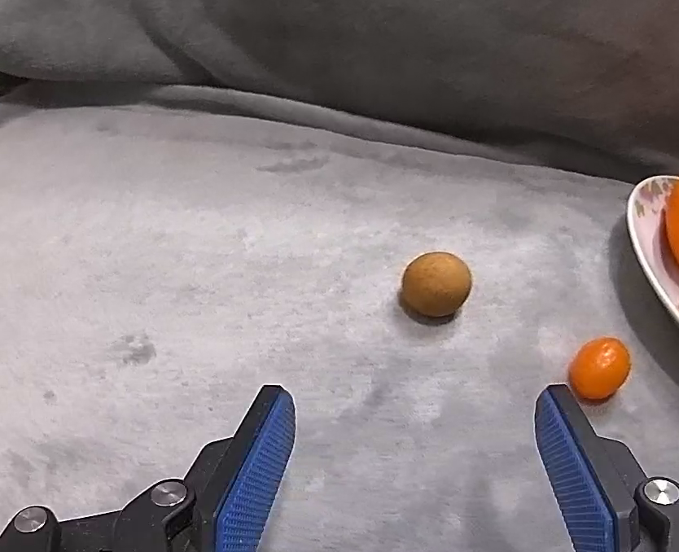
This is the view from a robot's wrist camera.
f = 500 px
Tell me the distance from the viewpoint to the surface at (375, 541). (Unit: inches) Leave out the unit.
5.5
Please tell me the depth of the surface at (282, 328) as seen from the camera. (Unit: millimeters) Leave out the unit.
190
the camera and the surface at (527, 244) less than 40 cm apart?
yes
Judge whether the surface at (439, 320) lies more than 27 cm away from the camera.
no
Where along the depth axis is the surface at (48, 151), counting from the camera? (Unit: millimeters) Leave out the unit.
236
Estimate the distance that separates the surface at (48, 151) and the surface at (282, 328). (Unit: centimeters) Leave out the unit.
17.0
